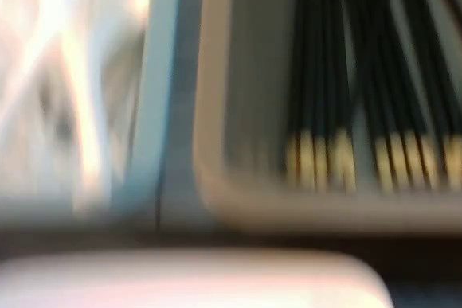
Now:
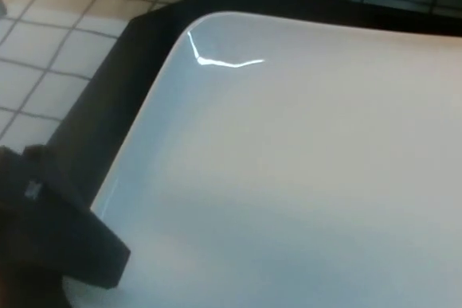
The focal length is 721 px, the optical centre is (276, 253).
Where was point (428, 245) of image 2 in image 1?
out of view
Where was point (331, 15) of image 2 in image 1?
[129, 238]
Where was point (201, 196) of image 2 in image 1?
out of view
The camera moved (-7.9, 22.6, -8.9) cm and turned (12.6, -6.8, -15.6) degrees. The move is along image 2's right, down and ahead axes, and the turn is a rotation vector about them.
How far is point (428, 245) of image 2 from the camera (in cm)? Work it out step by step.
Same point in image 1: out of view, so can't triangulate
Depth by eye: about 39.7 cm
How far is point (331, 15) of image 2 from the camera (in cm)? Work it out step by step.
Same point in image 1: (129, 238)
Lens distortion: small
With the camera's turn undone = (129, 238) rotated by (-12.6, 6.8, 15.6) degrees = (202, 368)
Parallax in y = 368 - 15 = 353 px
Pixels from centre = 368 - 253 = 115 px
Depth = (focal length * move down - pixels from centre * move ahead) / parallax = (721 * 22.6 - 115 * (-8.9)) / 353 = (16294.6 - (-1023.5)) / 353 = 17318.1 / 353 = 49.1 cm
